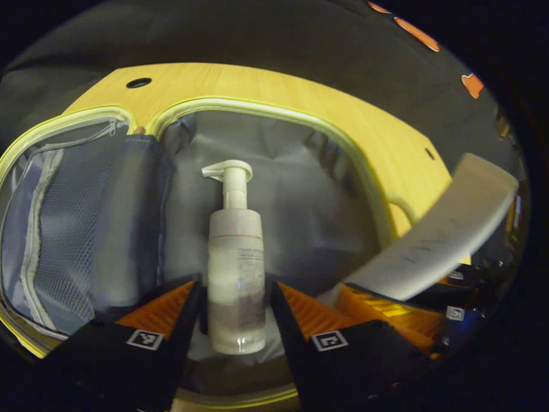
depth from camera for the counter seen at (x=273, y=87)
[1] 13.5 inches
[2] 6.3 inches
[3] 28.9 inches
[1]
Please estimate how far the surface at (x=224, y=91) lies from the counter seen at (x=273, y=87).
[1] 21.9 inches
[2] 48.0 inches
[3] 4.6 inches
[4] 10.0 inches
[3]
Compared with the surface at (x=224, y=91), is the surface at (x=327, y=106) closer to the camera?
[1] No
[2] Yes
[1]
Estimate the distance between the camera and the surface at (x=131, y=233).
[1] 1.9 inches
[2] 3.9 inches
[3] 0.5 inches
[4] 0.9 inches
[2]
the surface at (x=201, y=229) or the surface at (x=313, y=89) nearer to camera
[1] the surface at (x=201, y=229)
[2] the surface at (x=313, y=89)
[1]
